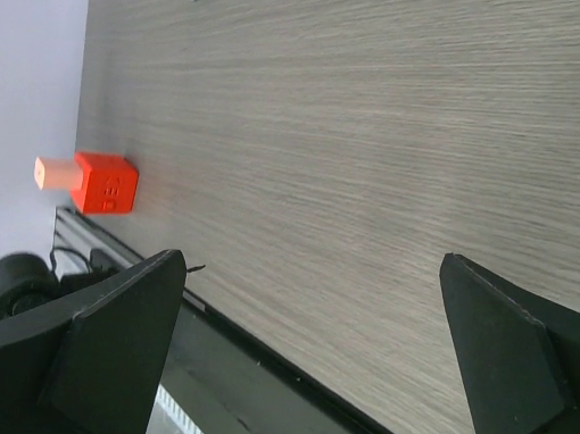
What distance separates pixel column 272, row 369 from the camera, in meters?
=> 0.373 m
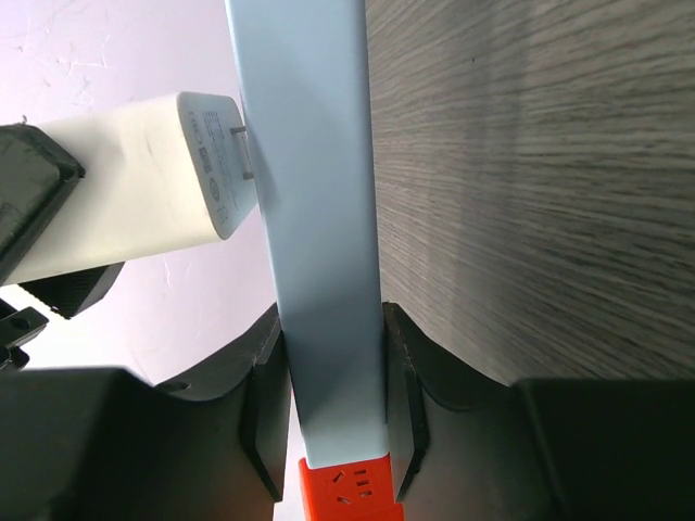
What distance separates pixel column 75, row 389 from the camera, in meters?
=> 0.034 m
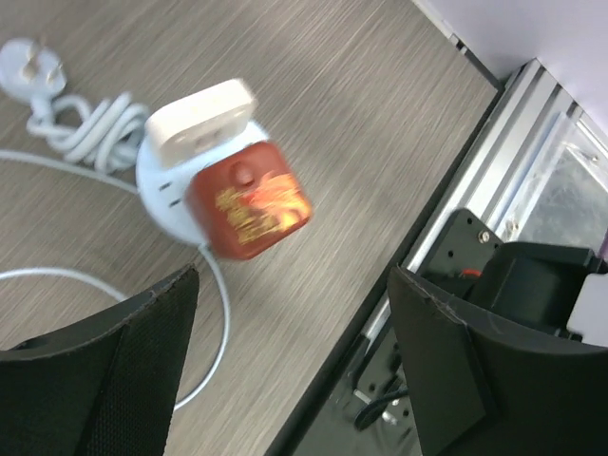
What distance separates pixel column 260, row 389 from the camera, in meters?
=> 0.288 m
